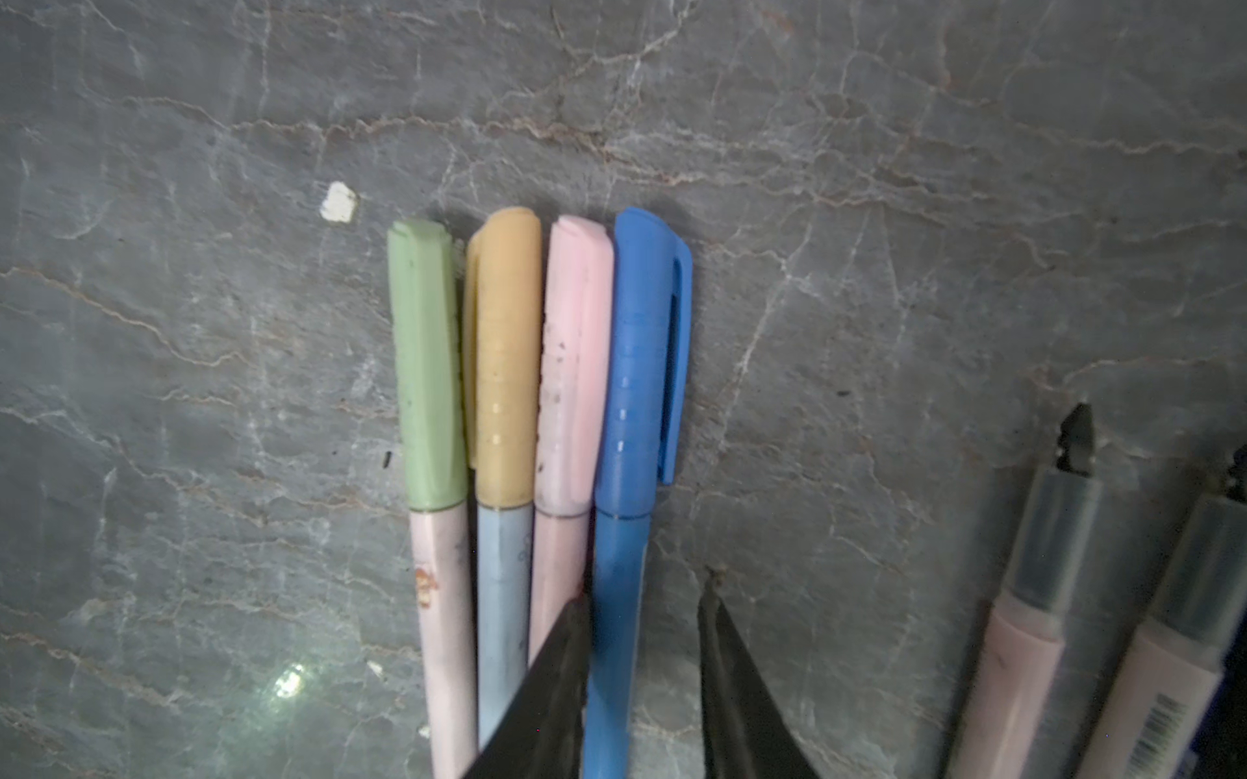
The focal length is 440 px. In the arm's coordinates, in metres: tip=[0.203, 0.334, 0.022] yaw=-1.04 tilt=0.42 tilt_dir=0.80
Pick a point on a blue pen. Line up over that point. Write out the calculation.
Blue pen: pixel (618, 572)
Spot straight below the gripper: (634, 623)
Gap right in the picture ≈ -0.003 m
Gap up in the picture ≈ 0.011 m
Picture right, in the arm's axes = (cos(yaw), sin(yaw)) = (cos(-1.04), sin(-1.04)) = (0.506, -0.862)
Picture up, in the arm's axes = (-sin(yaw), cos(yaw)) = (0.862, 0.506)
Move = gap right * picture right + gap up * picture up = -0.003 * (0.506, -0.862) + 0.011 * (0.862, 0.506) = (0.008, 0.008) m
Target = tip + move = (0.203, 0.334) + (0.008, 0.008) = (0.211, 0.342) m
Distance to move = sqrt(0.008^2 + 0.008^2) = 0.011 m
Lined up before moving (within 0.02 m)? 0.011 < 0.02, so yes
